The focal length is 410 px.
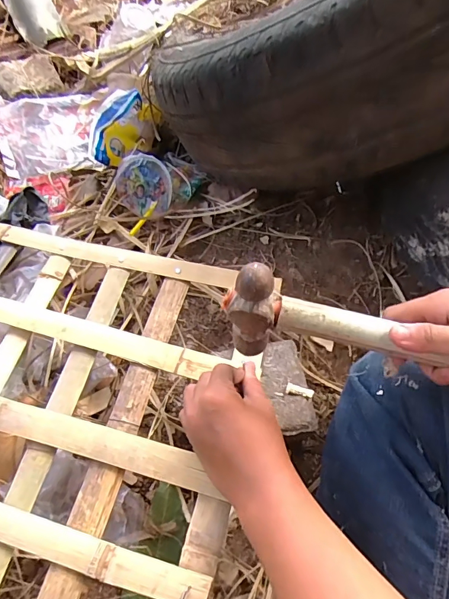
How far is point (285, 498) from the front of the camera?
0.957 feet

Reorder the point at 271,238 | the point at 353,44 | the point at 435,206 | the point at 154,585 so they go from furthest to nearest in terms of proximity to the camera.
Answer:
the point at 271,238 > the point at 435,206 > the point at 353,44 > the point at 154,585

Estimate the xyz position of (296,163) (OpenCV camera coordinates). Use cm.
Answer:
(8.0, -15.1, 45.6)

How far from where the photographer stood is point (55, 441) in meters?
0.378

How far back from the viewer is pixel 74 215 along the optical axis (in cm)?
62.3

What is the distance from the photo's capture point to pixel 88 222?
1.996 feet

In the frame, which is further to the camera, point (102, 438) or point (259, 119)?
point (259, 119)

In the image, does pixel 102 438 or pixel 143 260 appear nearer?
pixel 102 438

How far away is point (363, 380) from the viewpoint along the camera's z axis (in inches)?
14.65

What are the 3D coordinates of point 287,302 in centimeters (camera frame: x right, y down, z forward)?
(4.7, 0.2, 30.6)

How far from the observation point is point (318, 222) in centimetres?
63.5

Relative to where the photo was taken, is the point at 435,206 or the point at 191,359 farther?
the point at 435,206

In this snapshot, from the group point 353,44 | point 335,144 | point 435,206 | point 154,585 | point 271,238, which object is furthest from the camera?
point 271,238

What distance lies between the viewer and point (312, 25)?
35.6cm

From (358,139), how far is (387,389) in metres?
0.243

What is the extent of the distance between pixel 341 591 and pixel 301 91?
15.68 inches

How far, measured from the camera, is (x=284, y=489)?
0.298 meters

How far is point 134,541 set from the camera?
0.389 metres

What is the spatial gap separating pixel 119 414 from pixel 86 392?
0.084 meters

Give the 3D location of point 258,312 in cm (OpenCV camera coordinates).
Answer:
(2.5, 0.9, 29.7)

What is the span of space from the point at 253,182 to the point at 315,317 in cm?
27.9

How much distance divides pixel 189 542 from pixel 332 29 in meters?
0.448

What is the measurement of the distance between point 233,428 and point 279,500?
0.201 ft
